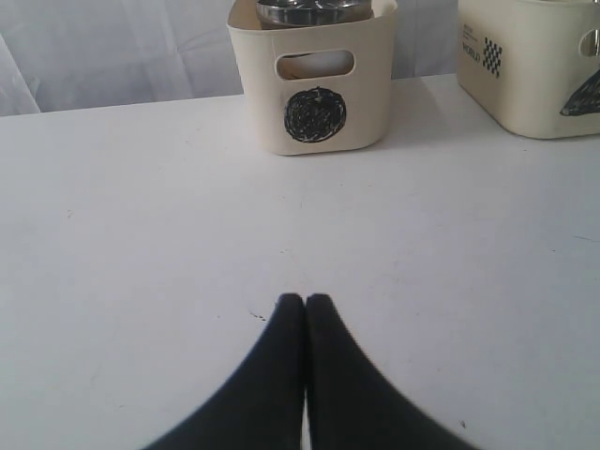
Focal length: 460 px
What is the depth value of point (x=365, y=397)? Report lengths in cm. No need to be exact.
Around 7 cm.

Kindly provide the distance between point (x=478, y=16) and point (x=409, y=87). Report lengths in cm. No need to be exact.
About 15 cm, straight-line.

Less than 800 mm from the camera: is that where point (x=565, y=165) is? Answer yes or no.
Yes

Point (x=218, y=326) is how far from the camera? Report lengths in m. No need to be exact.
Looks like 0.33 m.

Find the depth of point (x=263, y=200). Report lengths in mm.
It's 461 mm away.

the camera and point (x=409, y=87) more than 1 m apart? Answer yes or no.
No

